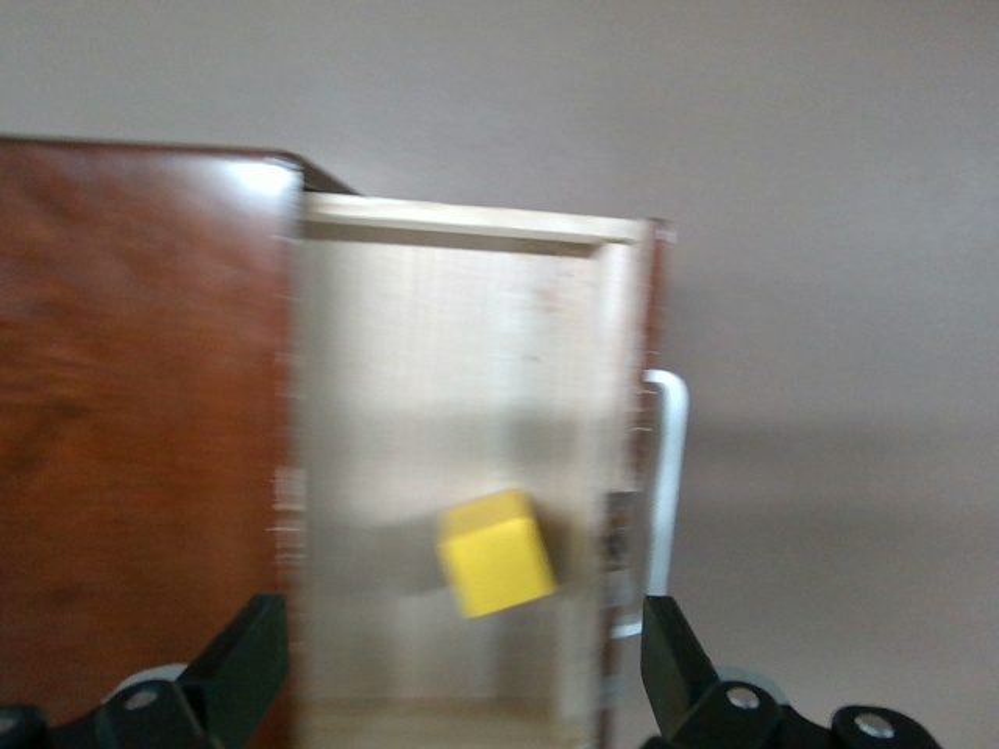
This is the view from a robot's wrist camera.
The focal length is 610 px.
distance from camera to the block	33.9 cm
